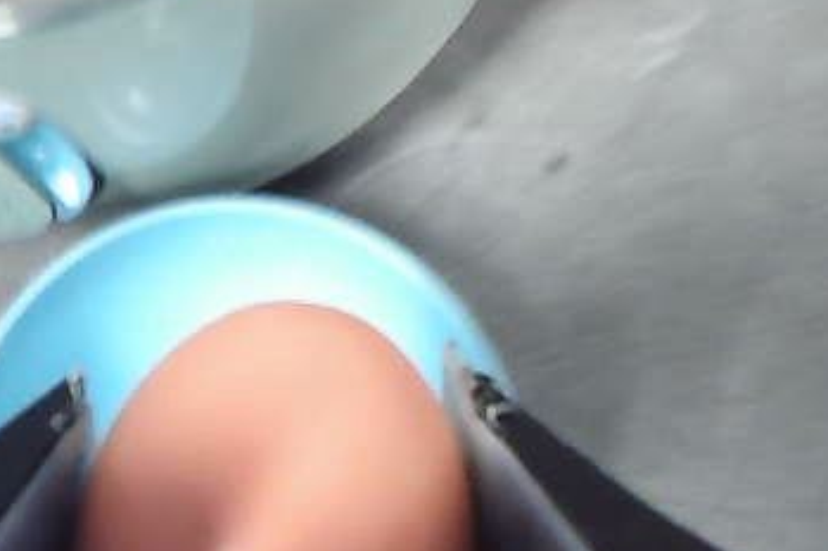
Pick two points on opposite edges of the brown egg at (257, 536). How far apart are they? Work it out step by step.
Real size ≈ 4.1 cm
Endpoints: (79, 536), (470, 536)
Size in pixels = 470 − 79 = 391 px
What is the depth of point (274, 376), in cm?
11.3
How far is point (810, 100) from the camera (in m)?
0.291
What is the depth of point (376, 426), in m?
0.110
